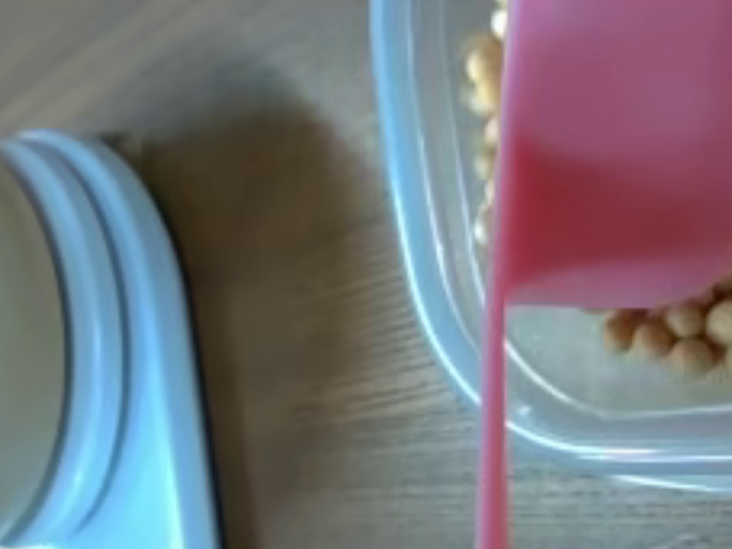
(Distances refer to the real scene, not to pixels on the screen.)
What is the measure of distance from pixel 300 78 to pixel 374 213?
0.052 meters

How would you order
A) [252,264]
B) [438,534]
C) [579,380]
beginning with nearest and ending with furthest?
1. [579,380]
2. [438,534]
3. [252,264]

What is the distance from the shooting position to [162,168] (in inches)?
14.46

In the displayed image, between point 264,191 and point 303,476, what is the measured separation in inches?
3.44

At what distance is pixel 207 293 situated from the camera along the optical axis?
34.6cm

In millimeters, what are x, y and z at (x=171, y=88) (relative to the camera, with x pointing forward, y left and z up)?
(363, 63, 62)

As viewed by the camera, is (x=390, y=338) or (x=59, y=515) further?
(x=59, y=515)

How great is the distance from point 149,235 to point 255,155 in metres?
0.044

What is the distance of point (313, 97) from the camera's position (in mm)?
309

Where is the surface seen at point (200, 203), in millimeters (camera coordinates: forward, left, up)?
(350, 52, 22)

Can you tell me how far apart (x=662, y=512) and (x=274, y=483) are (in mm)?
137

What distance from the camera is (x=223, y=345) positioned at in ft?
1.116

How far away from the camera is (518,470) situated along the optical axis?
0.824 feet

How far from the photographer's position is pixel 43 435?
0.320 m

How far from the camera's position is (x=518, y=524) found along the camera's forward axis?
251mm

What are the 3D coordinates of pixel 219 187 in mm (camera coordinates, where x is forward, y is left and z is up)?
(342, 45, 27)

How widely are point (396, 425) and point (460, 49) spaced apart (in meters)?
0.129

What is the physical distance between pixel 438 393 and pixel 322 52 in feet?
0.344

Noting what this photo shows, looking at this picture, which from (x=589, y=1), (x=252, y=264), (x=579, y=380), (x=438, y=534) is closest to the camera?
(x=589, y=1)

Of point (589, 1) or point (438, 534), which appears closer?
point (589, 1)

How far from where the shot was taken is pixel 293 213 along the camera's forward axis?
1.033 ft

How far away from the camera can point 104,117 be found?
1.293ft

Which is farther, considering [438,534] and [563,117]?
[438,534]
